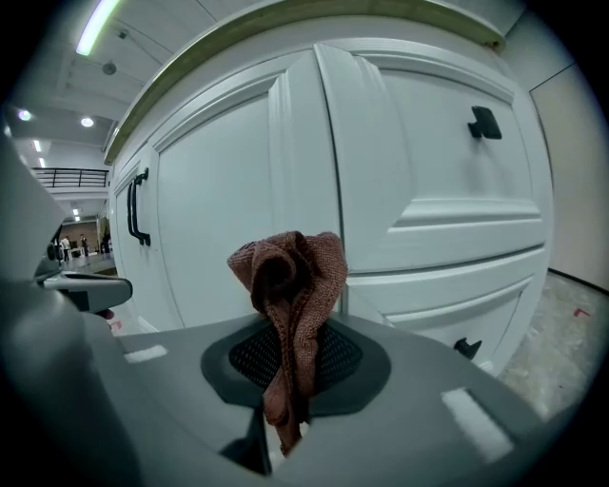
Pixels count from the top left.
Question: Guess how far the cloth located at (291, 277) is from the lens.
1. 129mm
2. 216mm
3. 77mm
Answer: 3.

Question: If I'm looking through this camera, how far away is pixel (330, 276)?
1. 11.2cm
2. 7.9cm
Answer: 2.

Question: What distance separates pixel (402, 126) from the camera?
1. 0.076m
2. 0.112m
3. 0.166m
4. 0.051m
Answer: 1.

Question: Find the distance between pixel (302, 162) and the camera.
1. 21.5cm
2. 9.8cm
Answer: 2.

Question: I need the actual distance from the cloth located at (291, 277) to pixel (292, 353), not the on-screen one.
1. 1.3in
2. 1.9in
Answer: 2.

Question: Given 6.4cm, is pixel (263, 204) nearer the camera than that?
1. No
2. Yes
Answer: 1.

